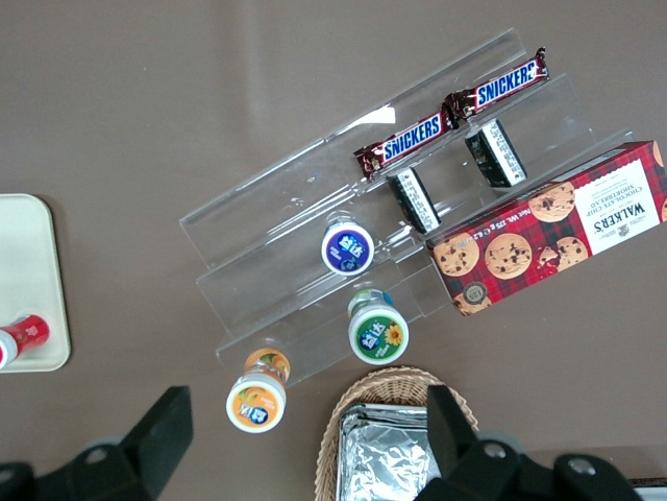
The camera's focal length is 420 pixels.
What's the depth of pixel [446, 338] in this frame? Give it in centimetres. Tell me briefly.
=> Pixel [446, 338] sits 60.7 cm from the camera.
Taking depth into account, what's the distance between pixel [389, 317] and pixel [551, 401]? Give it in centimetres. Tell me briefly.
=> The distance separating pixel [389, 317] and pixel [551, 401] is roughly 42.3 cm.
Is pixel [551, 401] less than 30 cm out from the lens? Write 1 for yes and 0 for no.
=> 0
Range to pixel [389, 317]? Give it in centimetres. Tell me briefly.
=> The range from the camera to pixel [389, 317] is 36.6 cm.
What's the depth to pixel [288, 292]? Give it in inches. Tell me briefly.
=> Pixel [288, 292] has a depth from the camera of 23.1 in.
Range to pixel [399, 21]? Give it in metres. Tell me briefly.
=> From the lens, pixel [399, 21] is about 0.537 m away.
